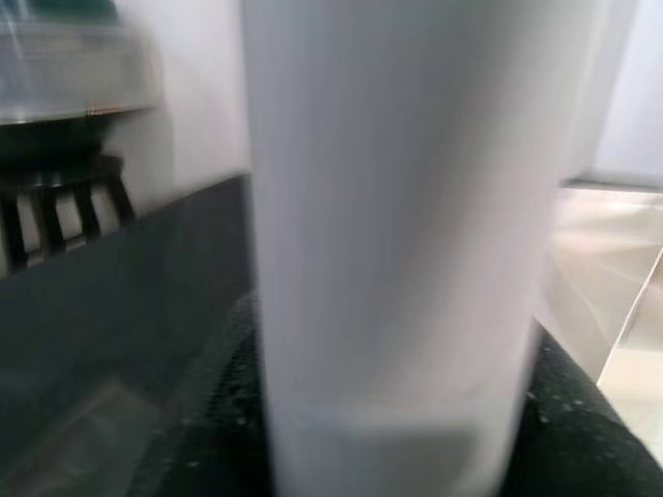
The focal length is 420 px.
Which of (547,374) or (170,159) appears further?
(170,159)

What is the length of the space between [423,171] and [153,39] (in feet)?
3.02

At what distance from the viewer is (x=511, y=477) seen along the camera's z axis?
6.0 cm

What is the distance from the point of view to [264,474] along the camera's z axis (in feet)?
0.20

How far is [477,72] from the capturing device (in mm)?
53

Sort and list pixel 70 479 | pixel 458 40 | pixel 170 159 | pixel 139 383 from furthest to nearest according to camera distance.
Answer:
pixel 170 159 > pixel 139 383 > pixel 70 479 > pixel 458 40

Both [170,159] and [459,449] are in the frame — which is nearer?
[459,449]

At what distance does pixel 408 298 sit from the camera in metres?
0.06

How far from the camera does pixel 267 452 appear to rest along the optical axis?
2.42 inches

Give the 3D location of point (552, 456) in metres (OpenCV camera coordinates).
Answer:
(0.030, 0.029, 0.057)

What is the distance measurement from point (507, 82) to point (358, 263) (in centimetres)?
3.1

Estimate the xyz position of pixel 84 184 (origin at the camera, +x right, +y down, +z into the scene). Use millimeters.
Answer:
(-521, -123, 877)

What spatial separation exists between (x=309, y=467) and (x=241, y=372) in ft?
0.06

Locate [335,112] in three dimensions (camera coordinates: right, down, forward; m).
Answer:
(0.000, -0.017, 0.056)

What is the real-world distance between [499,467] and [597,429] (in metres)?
0.01

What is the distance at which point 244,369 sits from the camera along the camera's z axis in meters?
0.06

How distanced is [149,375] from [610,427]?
0.754 ft

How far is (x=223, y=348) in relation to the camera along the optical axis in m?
0.07

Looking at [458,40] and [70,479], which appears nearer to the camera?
[458,40]

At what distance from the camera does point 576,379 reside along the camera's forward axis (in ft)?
0.21

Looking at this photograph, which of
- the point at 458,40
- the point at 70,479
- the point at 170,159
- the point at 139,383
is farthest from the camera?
the point at 170,159

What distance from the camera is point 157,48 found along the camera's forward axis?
815 millimetres

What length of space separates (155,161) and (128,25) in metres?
0.27
